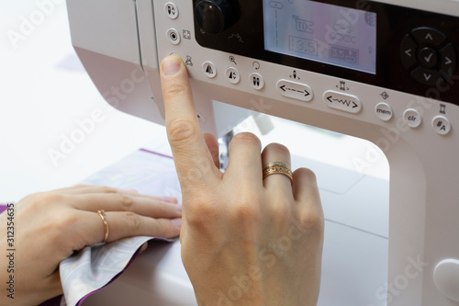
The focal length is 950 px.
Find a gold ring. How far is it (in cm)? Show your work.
Location: (105, 224)
Opposite edges: (101, 209), (106, 242)
Apparent span = √((106 − 101)² + (242 − 209)²) = 33 px
Physical span ≈ 1.9 cm
Depth = focal length × physical span ÷ apparent span = 950 × 1.9 ÷ 33 = 54.7 cm
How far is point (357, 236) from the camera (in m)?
0.58
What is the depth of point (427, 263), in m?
0.47
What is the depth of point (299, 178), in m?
0.51
